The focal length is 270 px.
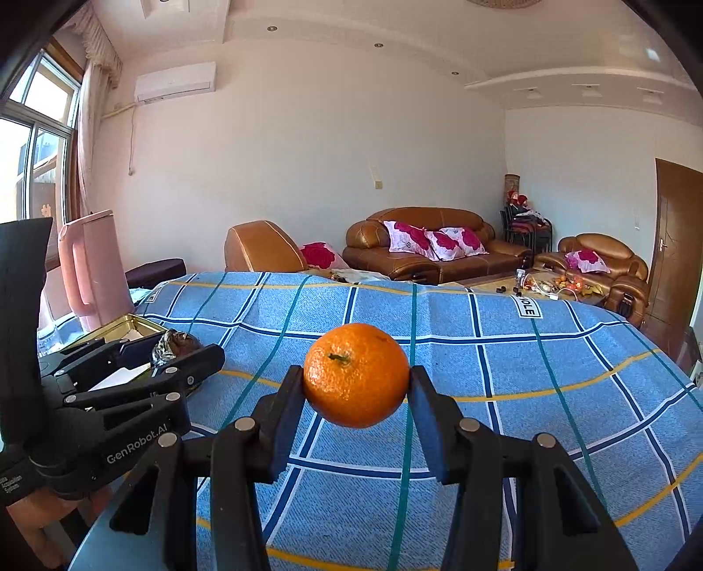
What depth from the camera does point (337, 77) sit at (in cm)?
209.0

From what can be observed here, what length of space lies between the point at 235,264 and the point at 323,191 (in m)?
1.41

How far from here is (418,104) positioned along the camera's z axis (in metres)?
2.57

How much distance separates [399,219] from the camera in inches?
104.71

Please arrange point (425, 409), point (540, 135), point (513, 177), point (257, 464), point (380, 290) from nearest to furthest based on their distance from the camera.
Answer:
point (257, 464), point (425, 409), point (380, 290), point (540, 135), point (513, 177)

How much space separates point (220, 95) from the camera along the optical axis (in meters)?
1.70

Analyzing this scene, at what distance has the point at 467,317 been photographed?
30.3 cm

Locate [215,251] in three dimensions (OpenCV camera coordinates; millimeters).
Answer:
(-1294, -474, 2238)

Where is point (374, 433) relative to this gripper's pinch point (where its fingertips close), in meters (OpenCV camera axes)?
(0.015, 0.070, 0.071)

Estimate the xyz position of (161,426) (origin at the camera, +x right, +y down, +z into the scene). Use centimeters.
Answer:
(-7.8, 5.0, 8.0)

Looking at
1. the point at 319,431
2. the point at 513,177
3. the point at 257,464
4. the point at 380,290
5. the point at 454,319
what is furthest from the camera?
the point at 513,177

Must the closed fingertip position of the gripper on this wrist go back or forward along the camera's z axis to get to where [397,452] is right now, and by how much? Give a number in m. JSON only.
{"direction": "forward", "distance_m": 0.051}

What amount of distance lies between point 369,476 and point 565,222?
4183 millimetres

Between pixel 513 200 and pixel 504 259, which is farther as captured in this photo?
pixel 513 200

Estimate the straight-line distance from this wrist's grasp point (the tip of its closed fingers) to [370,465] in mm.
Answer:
93

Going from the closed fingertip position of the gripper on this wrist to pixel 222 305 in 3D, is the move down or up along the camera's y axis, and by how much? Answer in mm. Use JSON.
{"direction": "up", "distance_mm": 31}

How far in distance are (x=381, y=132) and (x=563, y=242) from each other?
8.771 feet

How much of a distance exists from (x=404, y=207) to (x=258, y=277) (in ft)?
8.67

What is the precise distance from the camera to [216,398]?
23.3 centimetres

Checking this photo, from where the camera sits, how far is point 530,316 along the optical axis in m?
0.28

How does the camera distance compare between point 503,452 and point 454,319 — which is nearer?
point 503,452

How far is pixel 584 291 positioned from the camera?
51.01 inches

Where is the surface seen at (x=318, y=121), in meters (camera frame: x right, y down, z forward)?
(-0.358, -1.785, 2.219)

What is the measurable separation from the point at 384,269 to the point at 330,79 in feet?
6.87

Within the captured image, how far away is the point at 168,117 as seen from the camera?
5.114ft

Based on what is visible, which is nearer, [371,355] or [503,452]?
[503,452]

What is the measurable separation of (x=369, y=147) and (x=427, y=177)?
83.3cm
